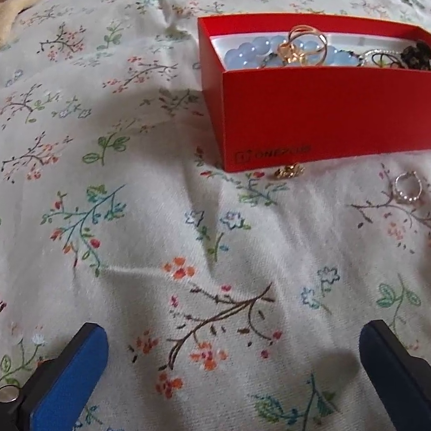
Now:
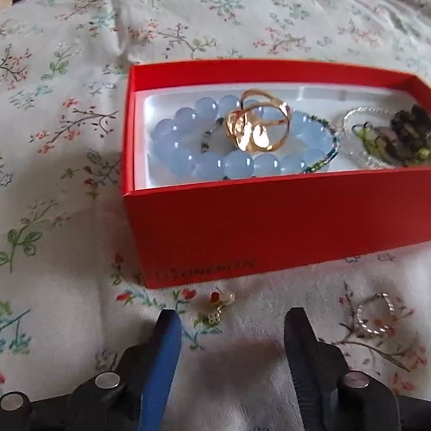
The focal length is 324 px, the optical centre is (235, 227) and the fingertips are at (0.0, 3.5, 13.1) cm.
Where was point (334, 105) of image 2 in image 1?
[355, 48]
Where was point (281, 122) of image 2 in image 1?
[319, 51]
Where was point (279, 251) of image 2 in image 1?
[330, 135]
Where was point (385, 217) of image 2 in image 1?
[406, 112]
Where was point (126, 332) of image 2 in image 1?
[210, 197]
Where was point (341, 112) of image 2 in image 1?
[361, 52]
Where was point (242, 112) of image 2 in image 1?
[290, 42]
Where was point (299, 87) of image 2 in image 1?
[327, 35]
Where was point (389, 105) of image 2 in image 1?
[399, 48]
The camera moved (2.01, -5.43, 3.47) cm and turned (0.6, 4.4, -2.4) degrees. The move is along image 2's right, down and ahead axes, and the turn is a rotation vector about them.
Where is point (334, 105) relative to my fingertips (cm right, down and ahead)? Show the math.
Same point in image 1: (355, 48)
Lens distortion: too large to triangulate
Estimated depth: about 16.7 cm
Right of the camera: about 5.6 cm
Down from the camera: about -6.8 cm
From the fingertips = (right, down, depth) - fingertips = (5.6, -6.8, 16.7) - (0.0, 3.5, 13.1) = (5.6, -10.3, 3.6) cm
If I closed now, would that point be between the fingertips? no
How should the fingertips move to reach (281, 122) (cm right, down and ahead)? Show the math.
Same point in image 1: (319, 51)
Lens distortion: too large to triangulate
Estimated depth: about 14.2 cm
Right of the camera: about 2.1 cm
Down from the camera: about -4.8 cm
From the fingertips = (right, down, depth) - fingertips = (2.1, -4.8, 14.2) - (0.0, 3.5, 13.1) = (2.1, -8.3, 1.1) cm
If I closed now, would that point be between the fingertips? no
